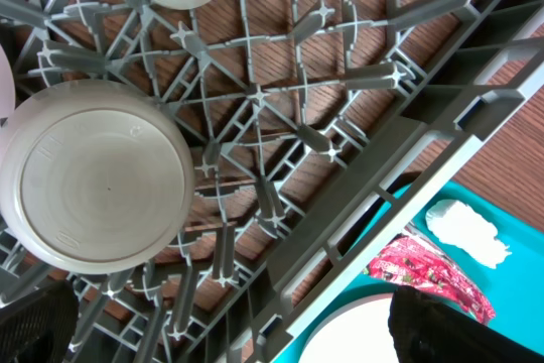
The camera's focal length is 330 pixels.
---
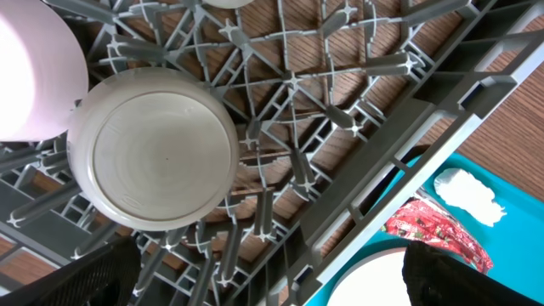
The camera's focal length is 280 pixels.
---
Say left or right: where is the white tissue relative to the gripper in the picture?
Right.

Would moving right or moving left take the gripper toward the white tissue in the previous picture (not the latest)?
Right.

